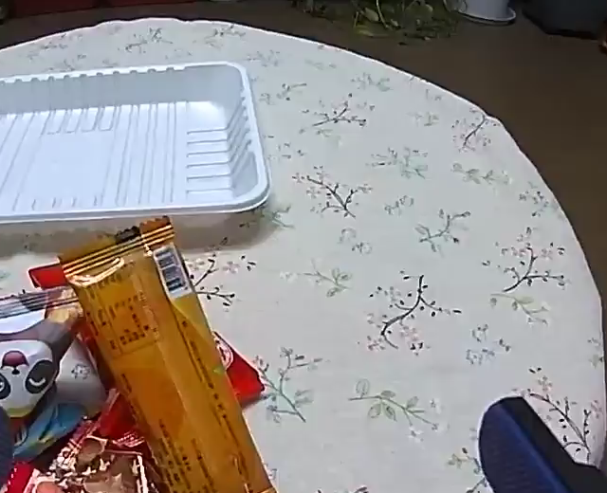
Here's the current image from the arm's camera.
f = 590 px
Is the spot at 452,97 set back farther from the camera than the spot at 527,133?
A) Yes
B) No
B)
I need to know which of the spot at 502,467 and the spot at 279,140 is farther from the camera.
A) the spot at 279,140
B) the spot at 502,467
A)
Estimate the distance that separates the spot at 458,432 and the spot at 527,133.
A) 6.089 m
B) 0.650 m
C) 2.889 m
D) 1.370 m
D)
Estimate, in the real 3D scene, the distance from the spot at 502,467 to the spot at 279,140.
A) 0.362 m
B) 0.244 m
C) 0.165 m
A)
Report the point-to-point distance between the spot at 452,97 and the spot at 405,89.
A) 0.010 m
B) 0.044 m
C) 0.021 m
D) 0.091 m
B)
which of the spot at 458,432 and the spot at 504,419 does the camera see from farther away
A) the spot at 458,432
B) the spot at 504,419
A)
